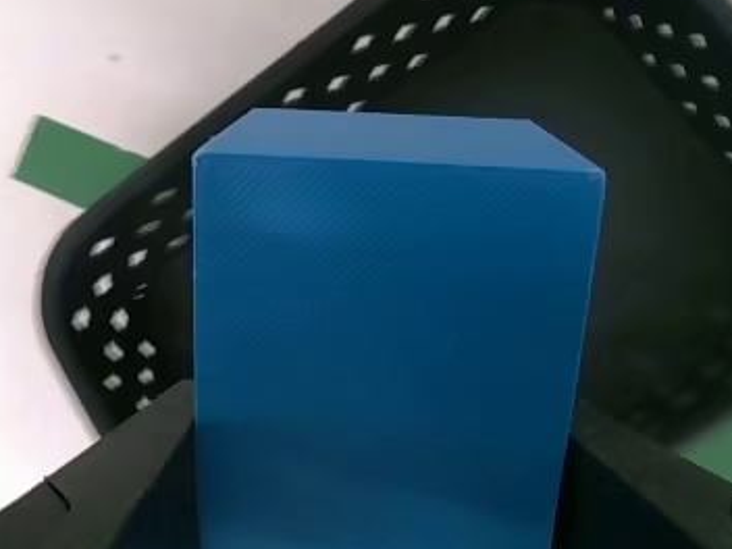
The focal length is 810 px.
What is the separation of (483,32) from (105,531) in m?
0.22

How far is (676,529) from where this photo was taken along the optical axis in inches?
2.71

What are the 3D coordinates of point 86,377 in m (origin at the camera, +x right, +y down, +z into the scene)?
(-0.075, 0.028, 0.210)

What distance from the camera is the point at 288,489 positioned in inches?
3.42

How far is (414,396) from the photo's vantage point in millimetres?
83

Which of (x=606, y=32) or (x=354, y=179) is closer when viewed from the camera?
(x=354, y=179)

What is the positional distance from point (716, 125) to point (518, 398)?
0.569 feet

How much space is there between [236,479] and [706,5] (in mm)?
164

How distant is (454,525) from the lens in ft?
0.29

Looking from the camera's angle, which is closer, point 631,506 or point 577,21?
point 631,506

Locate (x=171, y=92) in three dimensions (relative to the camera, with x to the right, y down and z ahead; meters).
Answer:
(-0.066, -0.062, 0.270)

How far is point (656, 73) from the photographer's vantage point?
23.8 centimetres

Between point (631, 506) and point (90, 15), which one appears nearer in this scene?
point (631, 506)

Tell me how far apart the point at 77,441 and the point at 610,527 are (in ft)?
0.74

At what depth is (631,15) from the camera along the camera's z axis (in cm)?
22.8

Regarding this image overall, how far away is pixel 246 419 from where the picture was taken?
85 millimetres

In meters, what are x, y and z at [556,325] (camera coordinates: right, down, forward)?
(0.018, 0.005, 0.081)

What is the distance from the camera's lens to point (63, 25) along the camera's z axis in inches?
11.00

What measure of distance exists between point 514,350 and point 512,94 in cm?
18.2

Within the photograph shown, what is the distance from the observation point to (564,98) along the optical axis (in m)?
0.25

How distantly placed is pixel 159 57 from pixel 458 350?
222 millimetres
